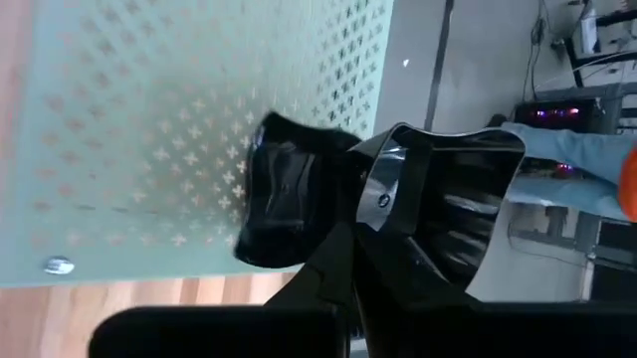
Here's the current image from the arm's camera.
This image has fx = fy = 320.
Query: Do you think pixel (x=314, y=88) or pixel (x=559, y=116) is closer to the camera?
Result: pixel (x=314, y=88)
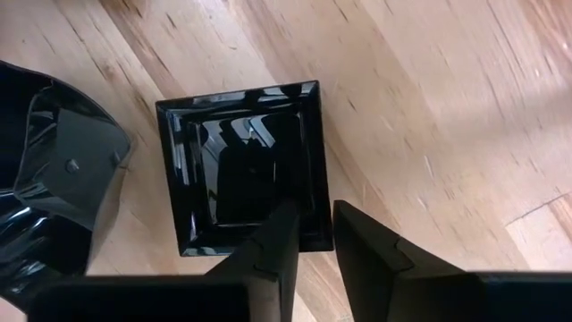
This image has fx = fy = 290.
Query: Do you think pixel (x=400, y=256) or pixel (x=103, y=249) is closer to the camera?
Result: pixel (x=400, y=256)
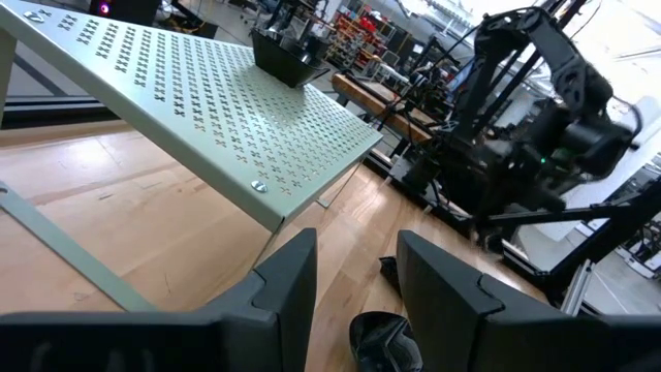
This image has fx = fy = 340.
Query: Do you think pixel (x=312, y=265) or pixel (x=622, y=17) is closer to the camera?
Result: pixel (x=312, y=265)
